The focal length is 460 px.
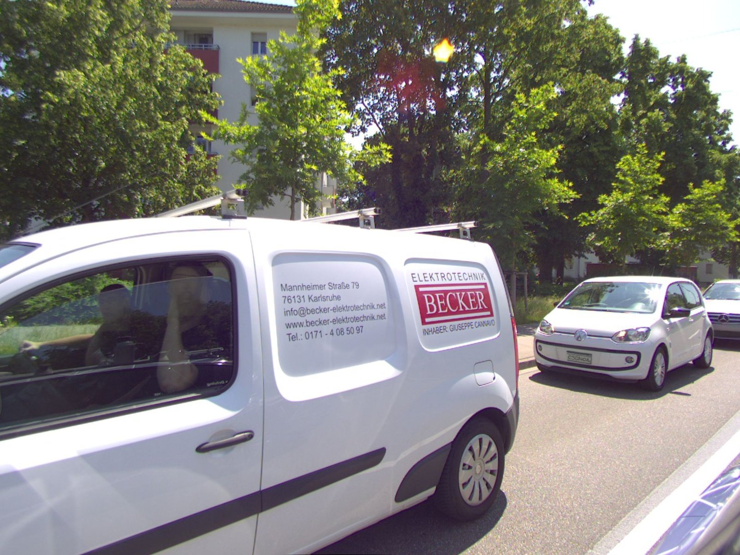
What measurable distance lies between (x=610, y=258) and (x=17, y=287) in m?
46.2

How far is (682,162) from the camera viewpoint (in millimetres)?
32753

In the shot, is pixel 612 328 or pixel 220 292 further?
pixel 612 328

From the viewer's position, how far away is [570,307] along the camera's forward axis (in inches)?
288

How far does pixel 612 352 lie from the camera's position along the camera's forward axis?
245 inches

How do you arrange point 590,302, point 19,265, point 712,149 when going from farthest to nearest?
1. point 712,149
2. point 590,302
3. point 19,265

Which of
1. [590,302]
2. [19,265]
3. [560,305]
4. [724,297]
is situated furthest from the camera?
[724,297]

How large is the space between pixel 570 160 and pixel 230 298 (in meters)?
26.4

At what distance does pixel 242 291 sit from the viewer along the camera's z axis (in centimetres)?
185

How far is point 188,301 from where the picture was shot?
6.43 ft

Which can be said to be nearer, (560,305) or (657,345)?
(657,345)

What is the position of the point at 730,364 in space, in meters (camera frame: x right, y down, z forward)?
(6.04, 1.40, 8.14)

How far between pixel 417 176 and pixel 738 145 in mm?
32885

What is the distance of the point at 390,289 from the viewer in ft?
8.33

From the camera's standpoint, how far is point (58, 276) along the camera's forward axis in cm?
150

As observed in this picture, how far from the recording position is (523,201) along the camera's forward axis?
500 inches

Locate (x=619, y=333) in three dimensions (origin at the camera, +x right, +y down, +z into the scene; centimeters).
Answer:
(327, 71, 630)

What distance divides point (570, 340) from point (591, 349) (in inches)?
11.2

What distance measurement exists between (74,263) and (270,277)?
76 centimetres

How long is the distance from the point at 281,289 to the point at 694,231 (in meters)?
27.6

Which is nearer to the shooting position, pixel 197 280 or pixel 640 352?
pixel 197 280

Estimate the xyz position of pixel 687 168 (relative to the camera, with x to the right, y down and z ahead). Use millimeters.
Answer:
(21302, -7075, 32289)

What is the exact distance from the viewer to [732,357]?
878 cm
